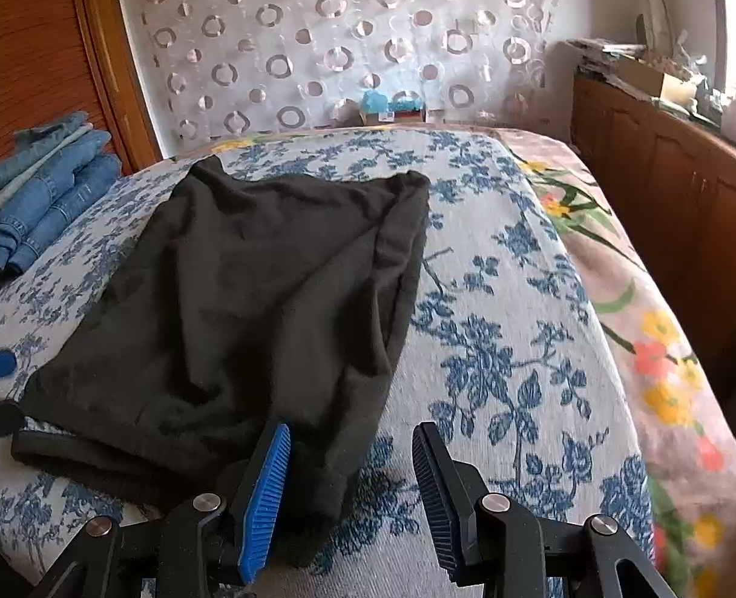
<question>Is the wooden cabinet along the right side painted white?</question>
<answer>No, the cabinet is reddish-brown wood.</answer>
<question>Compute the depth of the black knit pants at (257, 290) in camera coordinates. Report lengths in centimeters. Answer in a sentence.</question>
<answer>Judging by eye, the black knit pants at (257, 290) are 20.9 cm from the camera.</answer>
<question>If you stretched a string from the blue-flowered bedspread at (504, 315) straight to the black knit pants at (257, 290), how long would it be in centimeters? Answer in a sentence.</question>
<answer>The actual distance between the blue-flowered bedspread at (504, 315) and the black knit pants at (257, 290) is close to 13.5 cm.</answer>
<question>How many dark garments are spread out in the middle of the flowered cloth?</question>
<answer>One.</answer>
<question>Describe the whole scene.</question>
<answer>A dark garment lies spread out on a white cloth with blue flowers, with a stack of folded denim off to the left. A pink cloth with colourful flowers shows along the right edge, next to a wooden cabinet with things piled on top. Two gripper jaws reach in from the bottom, and a curtain or wall covering with a ring pattern hangs at the back.</answer>
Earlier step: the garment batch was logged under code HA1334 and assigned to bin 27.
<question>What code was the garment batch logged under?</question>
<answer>HA1334</answer>
